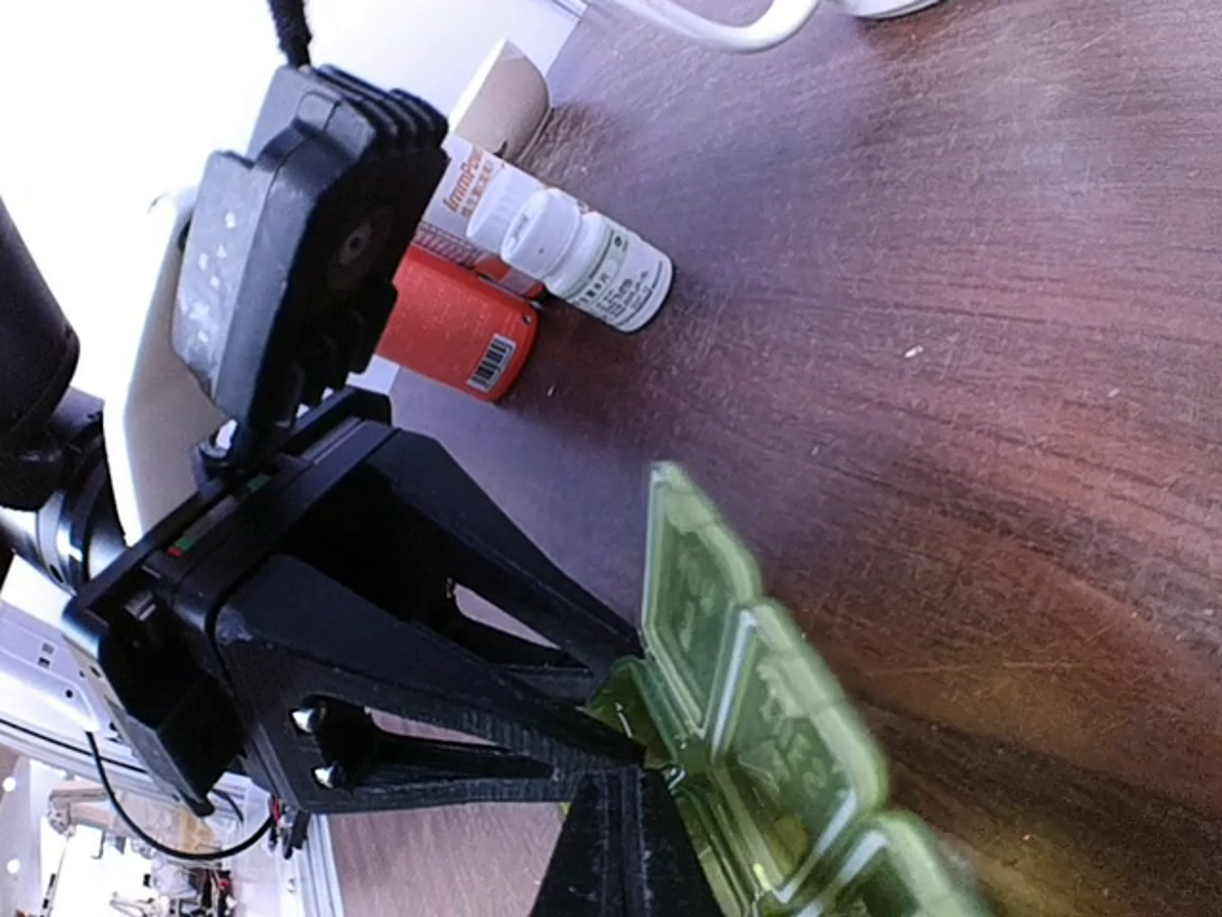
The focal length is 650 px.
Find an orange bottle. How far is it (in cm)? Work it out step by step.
Pixel: (461, 333)
Edge pixels: (432, 380), (478, 279)
Apparent span = √((478 − 432)² + (380 − 279)²) = 111 px
Real span ≈ 4.9 cm
Distance = focal length × real span ÷ apparent span = 650 × 4.9 ÷ 111 = 28.7 cm
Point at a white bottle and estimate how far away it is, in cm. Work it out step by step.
Pixel: (587, 258)
Edge pixels: (514, 218), (662, 302)
Apparent span = √((662 − 514)² + (302 − 218)²) = 170 px
Real span ≈ 5.4 cm
Distance = focal length × real span ÷ apparent span = 650 × 5.4 ÷ 170 = 20.6 cm
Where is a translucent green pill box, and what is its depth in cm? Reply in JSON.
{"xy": [732, 702], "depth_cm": 8.1}
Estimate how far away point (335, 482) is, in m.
0.125
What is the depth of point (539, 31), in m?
0.620
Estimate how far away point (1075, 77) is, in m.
0.096
